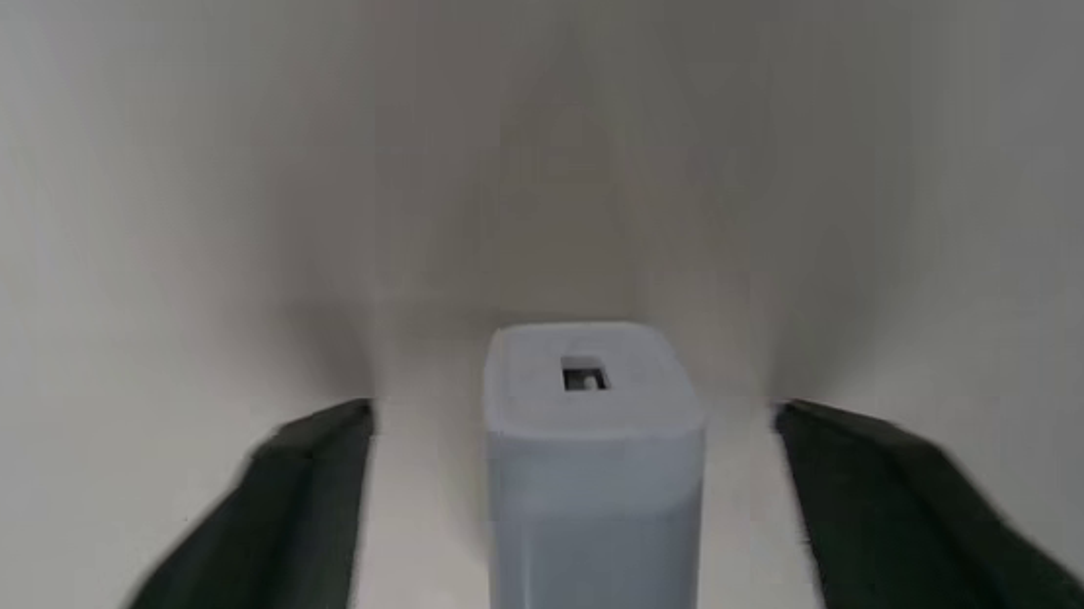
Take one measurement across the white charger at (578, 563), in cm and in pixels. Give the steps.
Actual size ~ 2.2 cm
Edges: (491, 563), (698, 563)
Size in the image = 698 - 491 = 207 px
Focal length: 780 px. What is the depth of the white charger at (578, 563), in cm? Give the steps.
Distance = focal length * actual size / size in the image = 780 * 2.2 / 207 = 8.3 cm
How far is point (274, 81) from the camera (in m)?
0.090
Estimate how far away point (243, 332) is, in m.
0.102
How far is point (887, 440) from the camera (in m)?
0.083
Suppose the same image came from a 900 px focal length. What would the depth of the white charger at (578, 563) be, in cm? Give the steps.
Distance = focal length * actual size / size in the image = 900 * 2.2 / 207 = 9.6 cm
